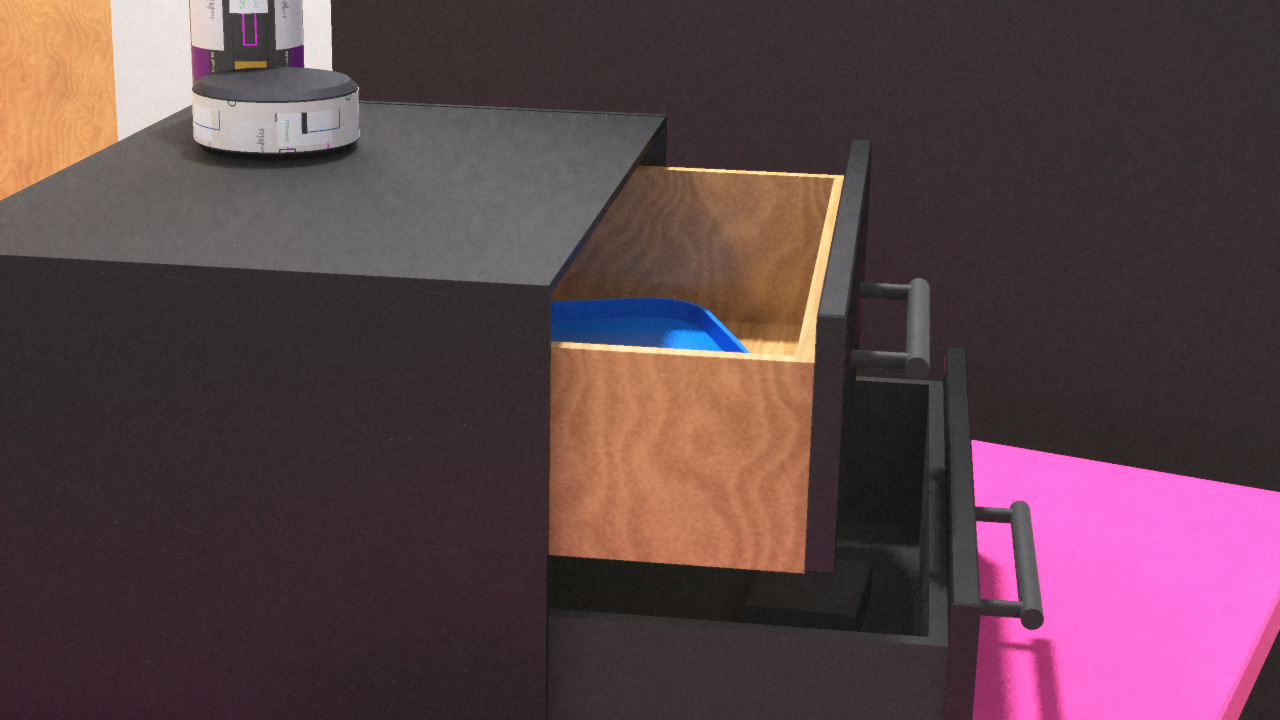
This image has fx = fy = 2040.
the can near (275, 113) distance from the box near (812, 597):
36.8 cm
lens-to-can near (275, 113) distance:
102.0 cm
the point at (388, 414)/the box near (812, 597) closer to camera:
the point at (388, 414)
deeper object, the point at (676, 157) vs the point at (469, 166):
the point at (676, 157)
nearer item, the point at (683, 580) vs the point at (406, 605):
the point at (406, 605)
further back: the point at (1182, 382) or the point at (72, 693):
the point at (1182, 382)
